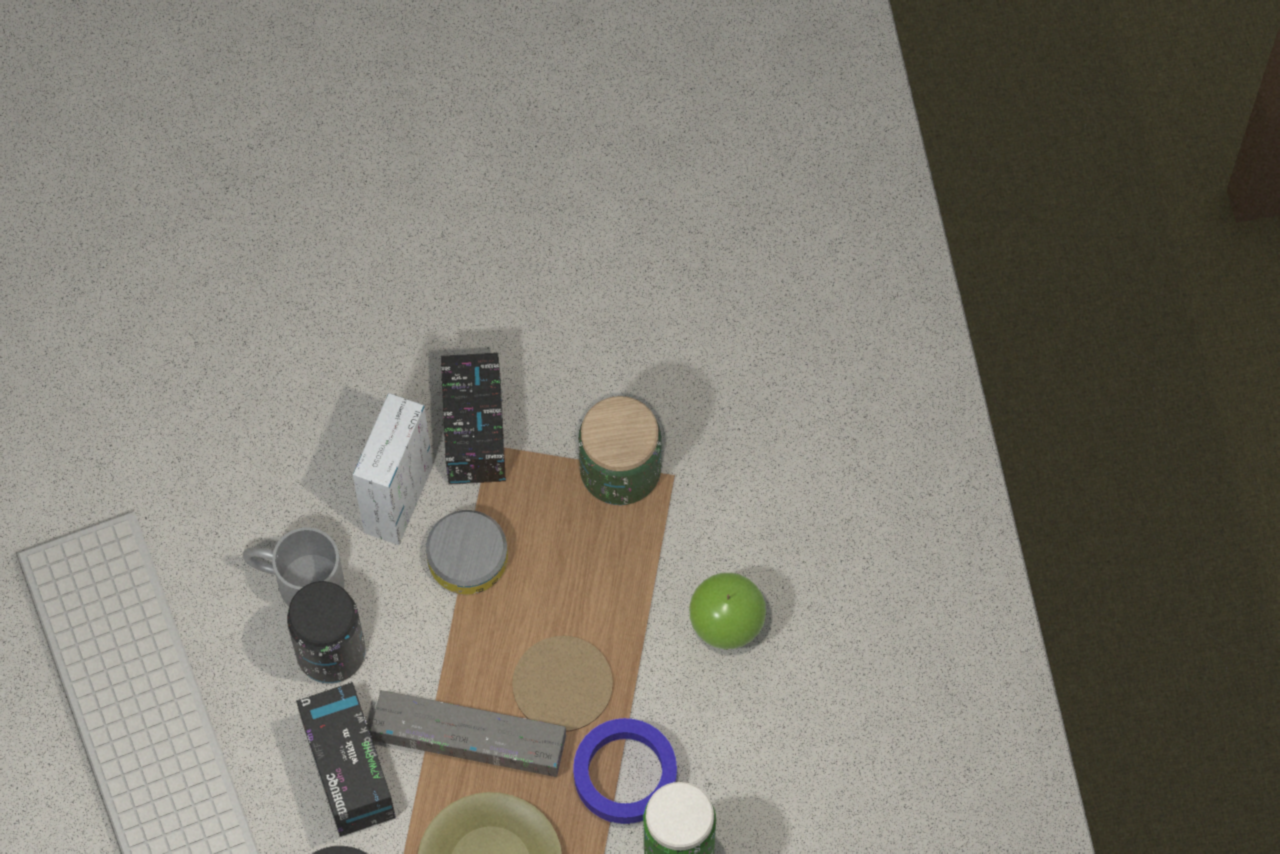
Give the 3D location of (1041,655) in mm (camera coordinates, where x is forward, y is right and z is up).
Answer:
(3856, 418, -238)

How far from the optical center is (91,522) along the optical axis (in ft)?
12.849

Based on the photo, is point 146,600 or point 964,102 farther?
point 964,102

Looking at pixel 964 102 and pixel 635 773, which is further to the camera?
pixel 964 102

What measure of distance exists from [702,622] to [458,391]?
0.360 metres

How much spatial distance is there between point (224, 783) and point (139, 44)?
87.5 cm

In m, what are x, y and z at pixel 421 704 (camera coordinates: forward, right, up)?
(3.799, -0.224, -0.285)

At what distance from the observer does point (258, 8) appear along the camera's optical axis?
13.629ft

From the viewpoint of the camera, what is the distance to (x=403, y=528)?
389.7 centimetres

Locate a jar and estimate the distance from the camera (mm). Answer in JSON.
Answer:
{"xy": [326, 632], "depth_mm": 3735}

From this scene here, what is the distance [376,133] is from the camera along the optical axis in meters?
4.093

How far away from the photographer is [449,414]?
388.5 centimetres

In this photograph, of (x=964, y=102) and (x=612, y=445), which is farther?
(x=964, y=102)

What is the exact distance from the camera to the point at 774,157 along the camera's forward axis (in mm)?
4080

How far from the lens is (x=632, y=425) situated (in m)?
3.838

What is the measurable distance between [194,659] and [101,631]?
101 millimetres

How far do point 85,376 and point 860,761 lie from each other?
931mm

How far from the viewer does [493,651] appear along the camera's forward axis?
12.653 ft
